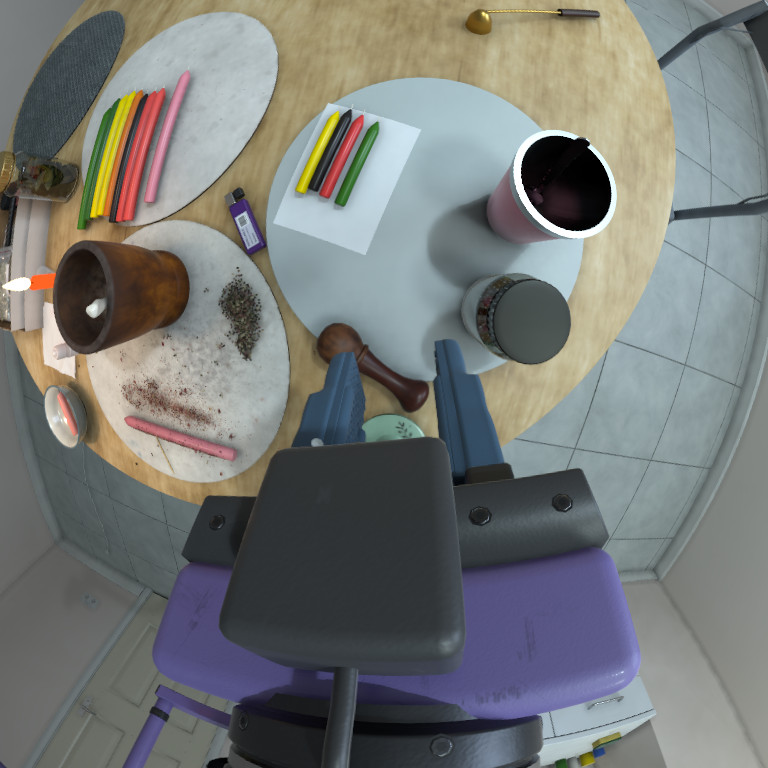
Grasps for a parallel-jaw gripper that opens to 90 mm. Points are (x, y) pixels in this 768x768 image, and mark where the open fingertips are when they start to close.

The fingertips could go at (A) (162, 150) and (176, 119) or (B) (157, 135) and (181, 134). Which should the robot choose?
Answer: B

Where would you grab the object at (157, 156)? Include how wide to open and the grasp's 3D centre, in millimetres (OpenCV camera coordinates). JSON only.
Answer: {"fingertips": [[157, 136], [181, 133]], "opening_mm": 44, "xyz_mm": [-265, -308, 288]}

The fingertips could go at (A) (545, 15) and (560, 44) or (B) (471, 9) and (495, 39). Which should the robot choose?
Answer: B

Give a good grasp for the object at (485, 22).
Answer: [[465, 13], [499, 29]]

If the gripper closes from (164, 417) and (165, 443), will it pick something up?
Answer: Yes

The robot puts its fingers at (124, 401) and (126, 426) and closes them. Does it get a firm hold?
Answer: No

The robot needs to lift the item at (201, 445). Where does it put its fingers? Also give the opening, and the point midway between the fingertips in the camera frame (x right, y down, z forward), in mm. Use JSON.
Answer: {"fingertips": [[180, 420], [184, 451]], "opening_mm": 47, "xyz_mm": [-266, 69, 398]}

